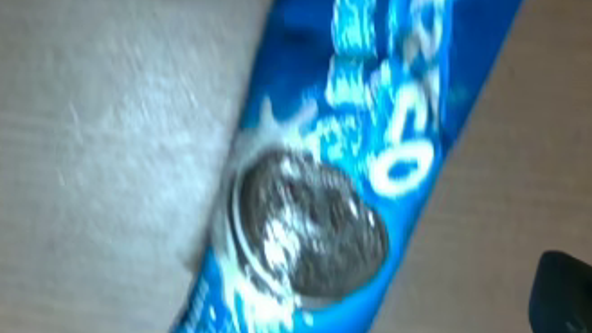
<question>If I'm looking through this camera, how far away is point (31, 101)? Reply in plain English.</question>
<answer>Its depth is about 161 millimetres.</answer>
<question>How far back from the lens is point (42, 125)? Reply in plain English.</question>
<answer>About 165 millimetres from the camera.</answer>
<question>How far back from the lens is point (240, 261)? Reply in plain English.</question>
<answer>About 159 millimetres.</answer>
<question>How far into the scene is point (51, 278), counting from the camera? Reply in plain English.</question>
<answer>Somewhere near 196 millimetres.</answer>
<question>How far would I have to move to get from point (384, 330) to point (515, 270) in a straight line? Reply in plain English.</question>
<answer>I'd say 46 millimetres.</answer>
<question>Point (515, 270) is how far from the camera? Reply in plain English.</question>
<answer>Somewhere near 195 millimetres.</answer>
